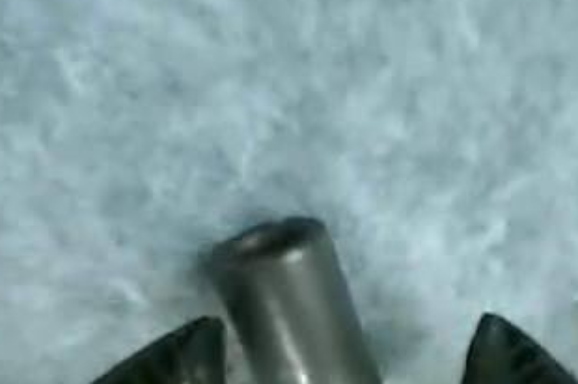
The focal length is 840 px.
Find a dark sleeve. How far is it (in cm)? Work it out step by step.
Pixel: (301, 338)
Opposite edges: (250, 369), (360, 324)
Size in pixels = sqrt((360 - 250)^2 + (369 - 324)^2) = 119 px
Actual size ≈ 1.7 cm
Depth = focal length * actual size / size in pixels = 840 * 1.7 / 119 = 12.0 cm
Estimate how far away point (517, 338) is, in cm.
11.6
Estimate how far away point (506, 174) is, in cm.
12.9
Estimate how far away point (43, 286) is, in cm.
12.7
